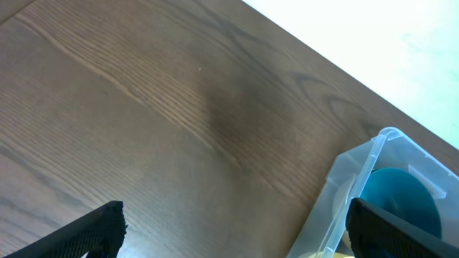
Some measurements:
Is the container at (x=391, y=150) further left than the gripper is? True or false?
false
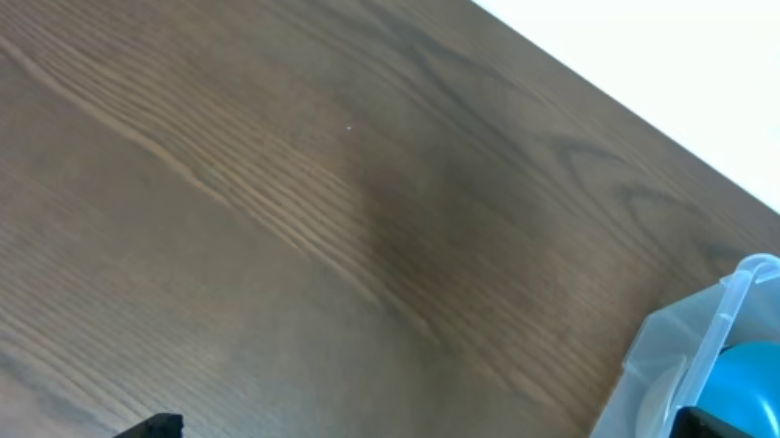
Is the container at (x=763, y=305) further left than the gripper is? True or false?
false
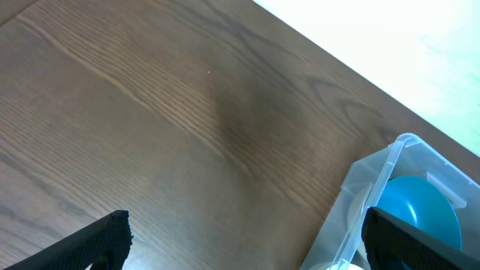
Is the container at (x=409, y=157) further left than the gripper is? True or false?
false
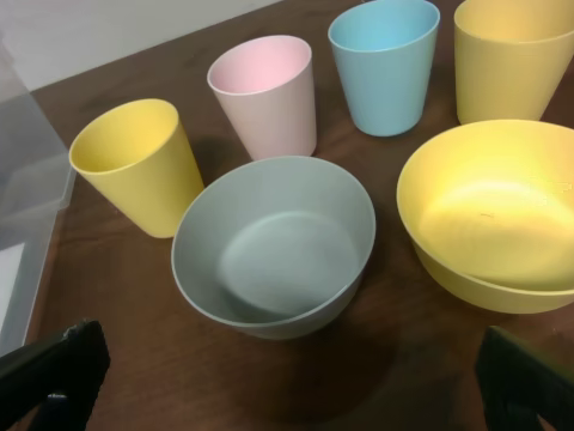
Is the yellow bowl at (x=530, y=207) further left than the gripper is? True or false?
false
